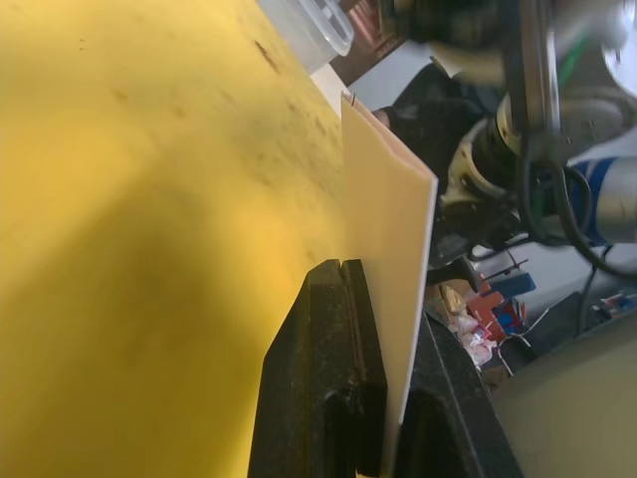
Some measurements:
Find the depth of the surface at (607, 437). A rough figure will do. approx. 18 centimeters
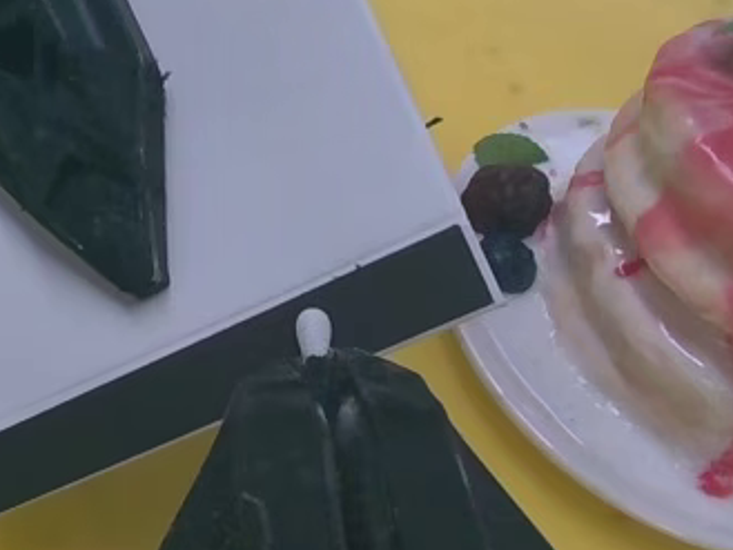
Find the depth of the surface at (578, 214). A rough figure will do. approx. 19 centimeters
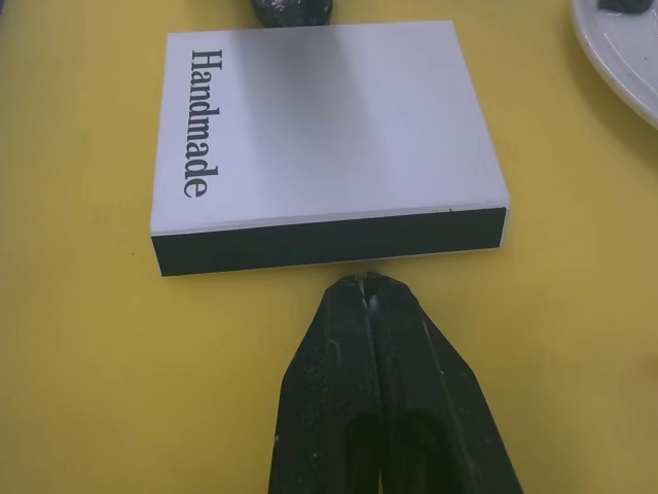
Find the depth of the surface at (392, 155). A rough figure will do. approx. 10 centimeters
